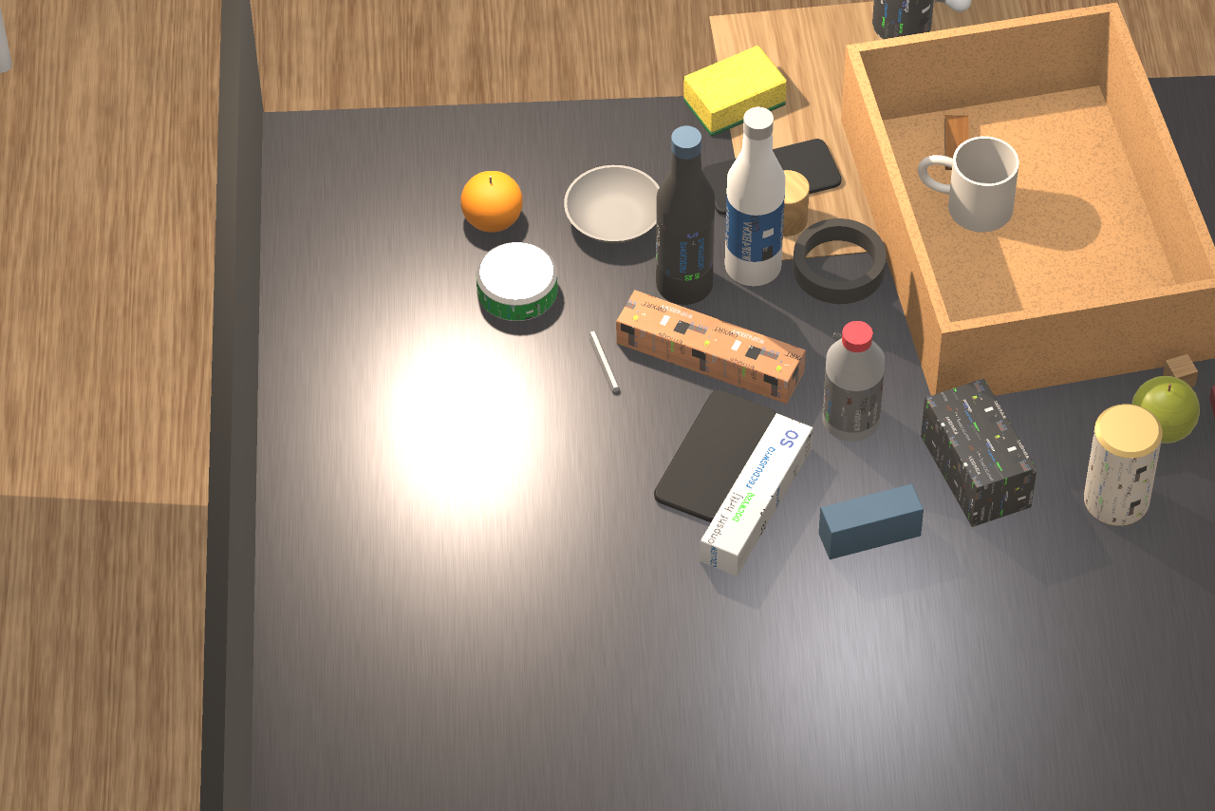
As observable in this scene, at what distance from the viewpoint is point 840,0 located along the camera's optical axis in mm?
5151

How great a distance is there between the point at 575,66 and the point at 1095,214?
1.33m

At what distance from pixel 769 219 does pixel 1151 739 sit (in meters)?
0.68

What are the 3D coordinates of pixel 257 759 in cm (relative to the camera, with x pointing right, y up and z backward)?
(-33.5, -33.9, -350.2)

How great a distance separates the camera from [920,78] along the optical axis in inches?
155.18

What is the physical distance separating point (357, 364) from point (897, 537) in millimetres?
595

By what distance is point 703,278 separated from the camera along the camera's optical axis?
3813mm

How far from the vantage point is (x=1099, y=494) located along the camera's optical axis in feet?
11.90

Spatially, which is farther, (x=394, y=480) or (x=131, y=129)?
(x=131, y=129)

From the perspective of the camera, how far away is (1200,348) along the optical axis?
12.357 feet

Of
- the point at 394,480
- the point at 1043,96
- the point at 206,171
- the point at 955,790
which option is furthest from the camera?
the point at 206,171

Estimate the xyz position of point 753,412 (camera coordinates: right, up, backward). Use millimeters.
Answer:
(149, -7, -3739)

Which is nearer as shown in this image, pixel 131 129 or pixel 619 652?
pixel 619 652

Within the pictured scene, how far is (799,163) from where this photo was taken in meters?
3.94

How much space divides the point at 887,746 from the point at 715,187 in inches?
28.14

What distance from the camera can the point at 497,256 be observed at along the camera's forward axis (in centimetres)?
383.2

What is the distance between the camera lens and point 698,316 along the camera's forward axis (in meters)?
3.78
